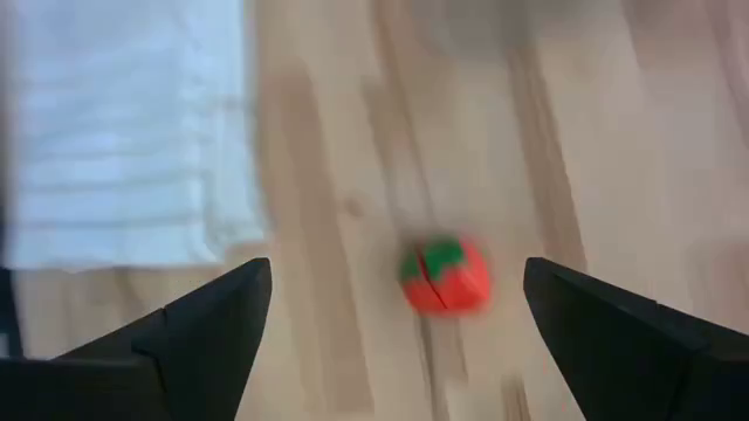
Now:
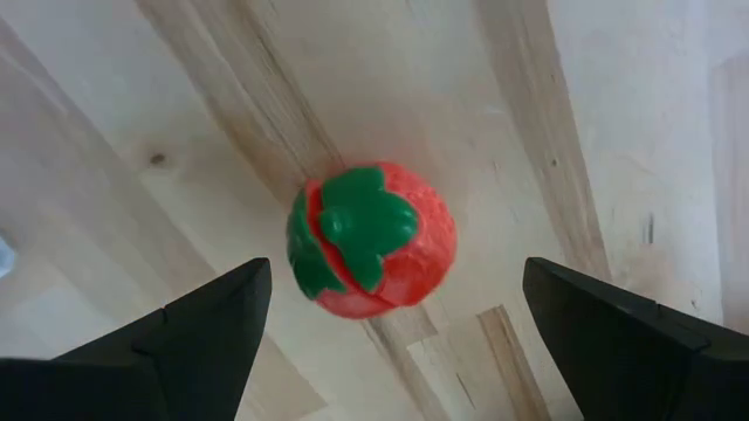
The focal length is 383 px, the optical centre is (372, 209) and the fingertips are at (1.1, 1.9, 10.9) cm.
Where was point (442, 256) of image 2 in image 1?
[478, 286]
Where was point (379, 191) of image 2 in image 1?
[453, 243]
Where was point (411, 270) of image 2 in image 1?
[459, 287]
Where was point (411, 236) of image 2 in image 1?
[463, 269]
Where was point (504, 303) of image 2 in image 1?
[521, 375]
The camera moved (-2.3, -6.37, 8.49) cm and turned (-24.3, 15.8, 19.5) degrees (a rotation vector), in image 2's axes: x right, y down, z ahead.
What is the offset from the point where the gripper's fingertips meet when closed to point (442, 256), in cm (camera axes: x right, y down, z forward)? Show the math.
Match in image 1: (478, 286)
Lens distortion: small
Corrected for the turn = (478, 286) rotated by (24.3, -15.8, -19.5) degrees = (363, 102)
Shift in y = 102 - 256 = -154 px
Pixels from centre = 102 - 209 = -107 px
Depth = (focal length * move down - pixels from centre * move ahead) / shift = (383 * (-6.37) - (-107) * 8.49) / (-154) = (-2439.71 - (-908.43)) / (-154) = -1531.28 / (-154) = 9.9 cm
Right of the camera = (x - centre x) * depth / focal length = (442 - 372) * 9.9 / 383 = 1.8 cm
Down from the camera = (y - centre y) * depth / focal length = (256 - 209) * 9.9 / 383 = 1.2 cm
From the fingertips = (right, down, depth) - fingertips = (1.8, 1.2, 9.9) - (1.1, 1.9, 10.9) = (0.7, -0.7, -1.0) cm
If I closed now, would that point be between the fingertips? yes
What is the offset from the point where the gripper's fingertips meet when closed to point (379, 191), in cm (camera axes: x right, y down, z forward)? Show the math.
Match in image 1: (453, 243)
Lens distortion: small
Corrected for the turn = (453, 243) rotated by (24.3, -15.8, -19.5) degrees = (326, 66)
Shift in y = 66 - 191 = -125 px
Pixels from centre = 66 - 209 = -143 px
Depth = (focal length * move down - pixels from centre * move ahead) / shift = (383 * (-6.37) - (-143) * 8.49) / (-125) = (-2439.71 - (-1214.07)) / (-125) = -1225.64 / (-125) = 9.8 cm
Right of the camera = (x - centre x) * depth / focal length = (379 - 372) * 9.8 / 383 = 0.2 cm
Down from the camera = (y - centre y) * depth / focal length = (191 - 209) * 9.8 / 383 = -0.5 cm
From the fingertips = (right, down, depth) - fingertips = (0.2, -0.5, 9.8) - (1.1, 1.9, 10.9) = (-0.9, -2.4, -1.1) cm
If I closed now, would that point be between the fingertips? no
